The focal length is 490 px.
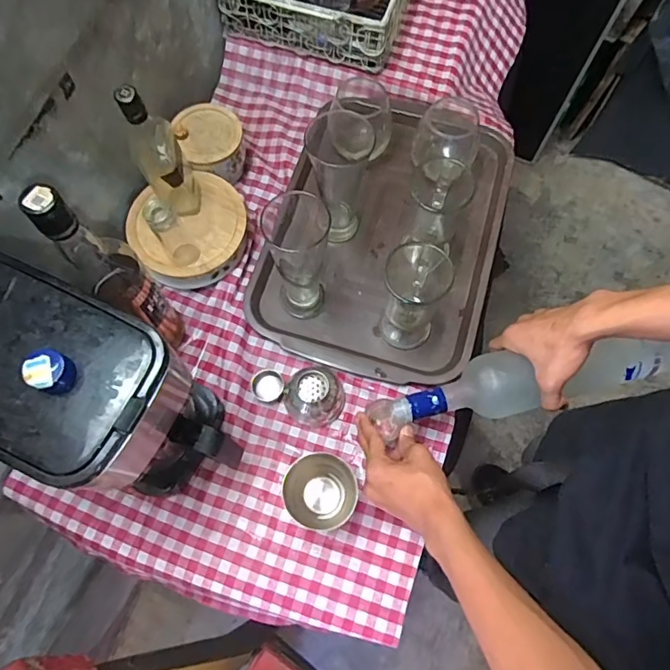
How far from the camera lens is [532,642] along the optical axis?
33.5 cm

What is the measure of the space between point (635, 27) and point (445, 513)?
1.33 m

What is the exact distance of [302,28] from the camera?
0.71 m

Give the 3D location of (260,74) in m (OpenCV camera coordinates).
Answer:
(-0.117, -0.408, 0.773)

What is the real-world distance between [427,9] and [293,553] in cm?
81.9

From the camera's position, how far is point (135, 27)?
0.58 metres

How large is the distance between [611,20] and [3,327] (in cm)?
135.1

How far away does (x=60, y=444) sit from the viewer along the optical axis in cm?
35.3

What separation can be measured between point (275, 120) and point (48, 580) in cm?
77.3

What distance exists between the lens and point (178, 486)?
1.891 feet

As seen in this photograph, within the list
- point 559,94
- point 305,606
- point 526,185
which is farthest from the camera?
point 526,185

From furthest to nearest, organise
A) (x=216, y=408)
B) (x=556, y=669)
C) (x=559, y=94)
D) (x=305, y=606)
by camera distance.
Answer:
1. (x=559, y=94)
2. (x=216, y=408)
3. (x=305, y=606)
4. (x=556, y=669)

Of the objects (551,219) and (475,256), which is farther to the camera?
(551,219)

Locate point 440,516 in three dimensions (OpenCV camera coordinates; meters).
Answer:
(0.094, 0.163, 0.442)

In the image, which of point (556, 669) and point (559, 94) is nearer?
point (556, 669)

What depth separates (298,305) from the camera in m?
0.65

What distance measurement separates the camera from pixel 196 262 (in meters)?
0.63

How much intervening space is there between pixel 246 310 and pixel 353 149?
0.928 ft

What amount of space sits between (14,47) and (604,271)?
1435 millimetres

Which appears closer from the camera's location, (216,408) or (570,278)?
(216,408)

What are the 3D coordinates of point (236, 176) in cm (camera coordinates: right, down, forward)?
(-14.1, -22.7, 70.8)

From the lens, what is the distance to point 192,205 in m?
0.63

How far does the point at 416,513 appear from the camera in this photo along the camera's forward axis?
0.46m
